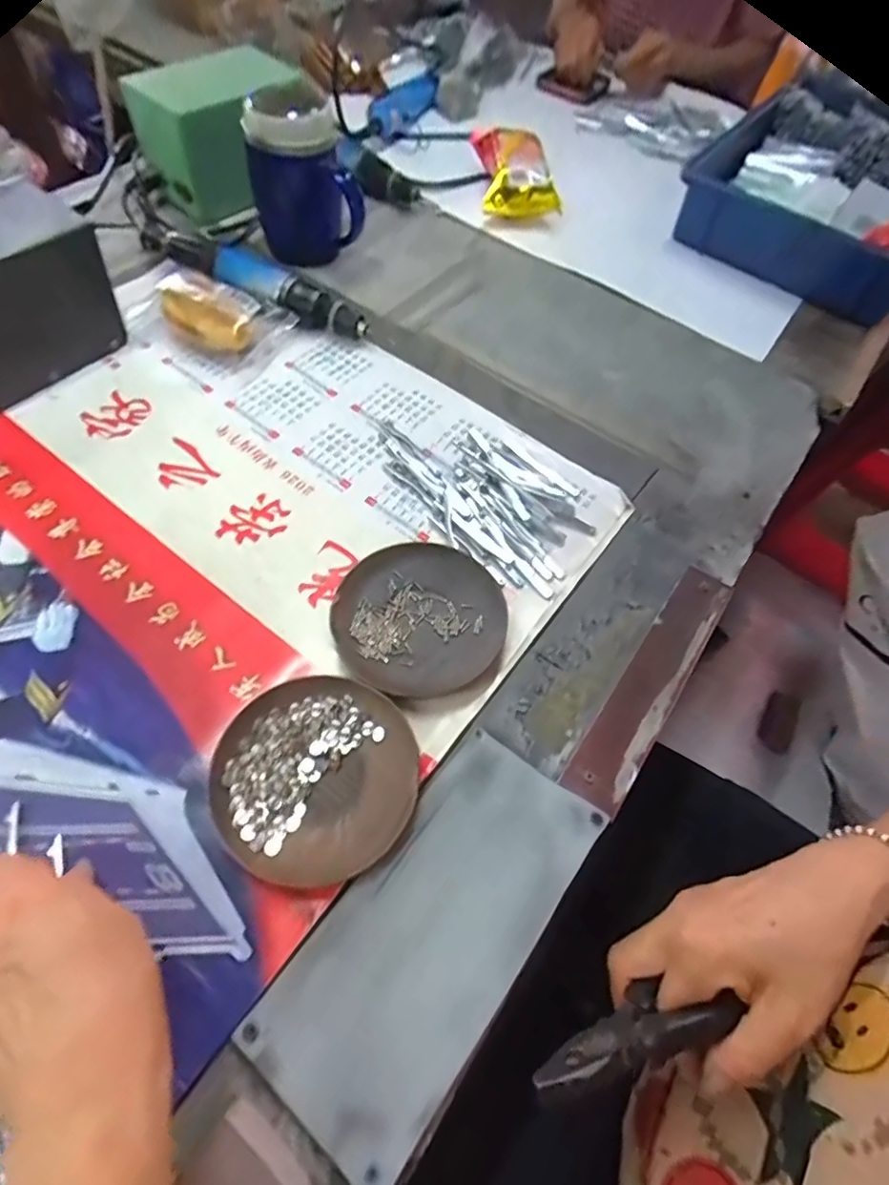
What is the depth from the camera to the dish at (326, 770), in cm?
33.1
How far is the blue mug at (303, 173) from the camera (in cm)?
55.6
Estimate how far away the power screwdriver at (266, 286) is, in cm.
53.8
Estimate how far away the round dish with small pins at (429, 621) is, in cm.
39.1
